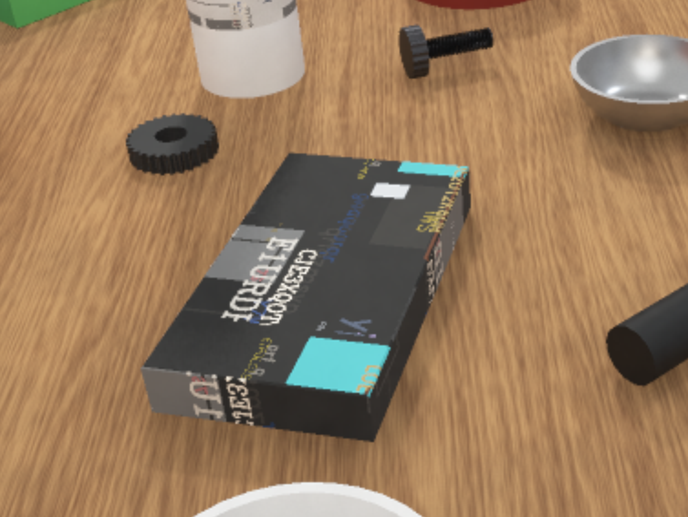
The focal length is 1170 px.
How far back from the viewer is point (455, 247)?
1.702ft

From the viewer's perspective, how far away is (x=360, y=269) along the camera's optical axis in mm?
472

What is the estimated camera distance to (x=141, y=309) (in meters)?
0.50

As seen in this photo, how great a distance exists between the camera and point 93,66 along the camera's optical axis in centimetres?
71.3

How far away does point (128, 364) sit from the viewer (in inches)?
18.61

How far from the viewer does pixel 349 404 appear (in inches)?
16.23

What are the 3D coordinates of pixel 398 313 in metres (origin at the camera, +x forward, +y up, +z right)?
(0.445, -0.021, 0.021)

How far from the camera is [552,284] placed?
1.605 ft

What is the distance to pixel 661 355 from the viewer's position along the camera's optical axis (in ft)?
1.36

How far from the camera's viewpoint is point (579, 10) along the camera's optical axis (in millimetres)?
721
